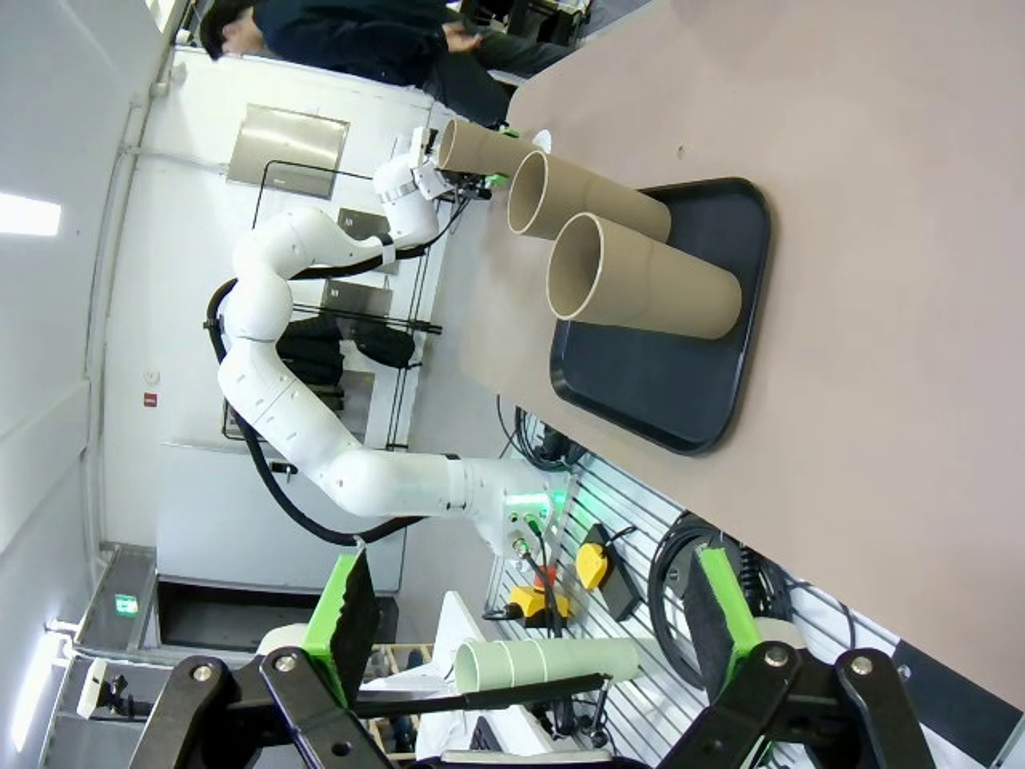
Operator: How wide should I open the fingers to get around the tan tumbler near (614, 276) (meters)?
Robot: 0.072
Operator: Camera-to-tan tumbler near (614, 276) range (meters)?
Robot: 0.412
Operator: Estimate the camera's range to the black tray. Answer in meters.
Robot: 0.571
